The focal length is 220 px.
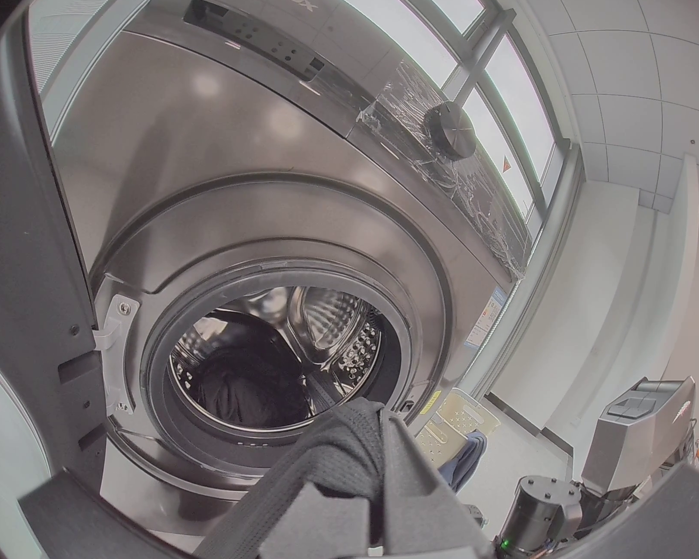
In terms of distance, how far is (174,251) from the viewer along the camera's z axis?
146 mm

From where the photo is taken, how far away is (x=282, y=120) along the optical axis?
0.460ft

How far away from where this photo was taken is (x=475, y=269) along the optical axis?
27.5cm

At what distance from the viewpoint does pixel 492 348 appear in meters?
1.693

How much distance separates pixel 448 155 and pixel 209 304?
9.92 inches

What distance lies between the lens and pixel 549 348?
5.170 ft

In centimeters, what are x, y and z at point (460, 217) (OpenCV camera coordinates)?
(12.4, -7.2, 23.1)

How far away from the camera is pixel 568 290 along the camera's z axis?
61.78 inches

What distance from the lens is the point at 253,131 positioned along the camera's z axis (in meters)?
0.136

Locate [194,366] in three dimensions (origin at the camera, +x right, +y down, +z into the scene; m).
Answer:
(-0.353, 0.189, 0.428)

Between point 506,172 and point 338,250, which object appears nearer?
point 338,250

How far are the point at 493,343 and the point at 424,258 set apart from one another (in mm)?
1979

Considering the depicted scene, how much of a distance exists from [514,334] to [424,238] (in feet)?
6.888

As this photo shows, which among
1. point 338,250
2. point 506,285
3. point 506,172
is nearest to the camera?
point 338,250

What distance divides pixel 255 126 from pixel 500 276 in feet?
1.207

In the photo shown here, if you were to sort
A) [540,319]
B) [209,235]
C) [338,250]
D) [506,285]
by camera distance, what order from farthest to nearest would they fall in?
[540,319] → [506,285] → [338,250] → [209,235]

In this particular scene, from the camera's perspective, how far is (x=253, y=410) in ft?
1.330

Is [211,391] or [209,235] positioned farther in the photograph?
[211,391]

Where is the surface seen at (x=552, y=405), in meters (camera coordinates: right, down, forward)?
(1.876, 1.168, 1.380)

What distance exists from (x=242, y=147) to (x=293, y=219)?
0.066 meters

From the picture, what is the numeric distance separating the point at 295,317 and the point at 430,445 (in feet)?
1.832

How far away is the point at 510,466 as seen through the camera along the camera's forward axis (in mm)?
876

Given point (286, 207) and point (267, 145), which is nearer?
point (267, 145)
